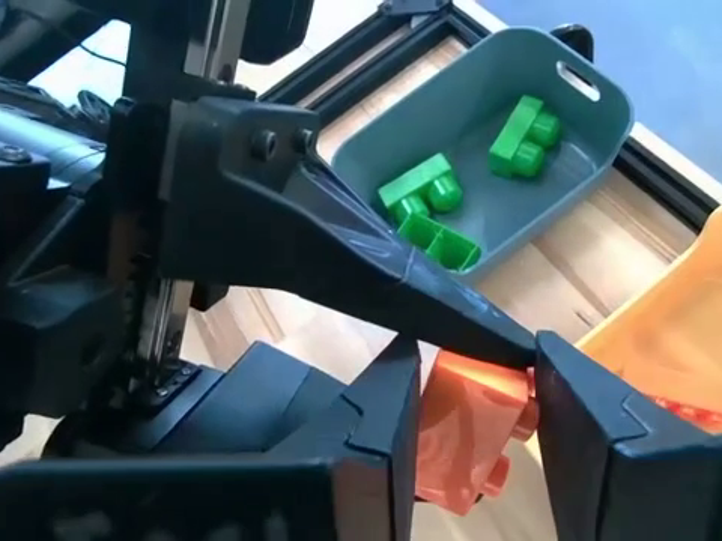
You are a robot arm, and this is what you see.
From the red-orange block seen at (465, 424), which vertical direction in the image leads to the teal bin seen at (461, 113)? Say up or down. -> up
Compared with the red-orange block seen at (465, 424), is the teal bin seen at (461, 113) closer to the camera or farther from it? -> farther
